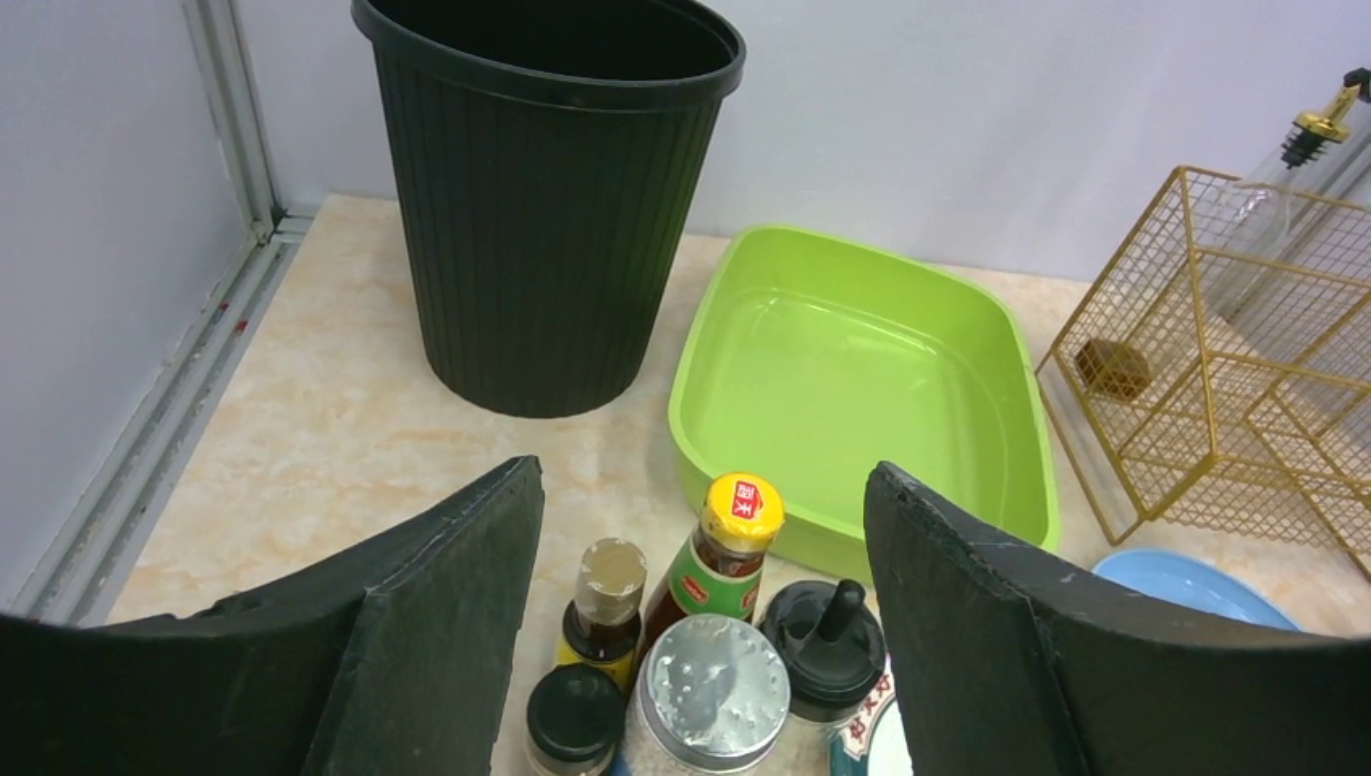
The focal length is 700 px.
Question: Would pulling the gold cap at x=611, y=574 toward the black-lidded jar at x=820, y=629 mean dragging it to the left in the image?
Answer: no

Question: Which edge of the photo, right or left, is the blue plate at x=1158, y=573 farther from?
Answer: left

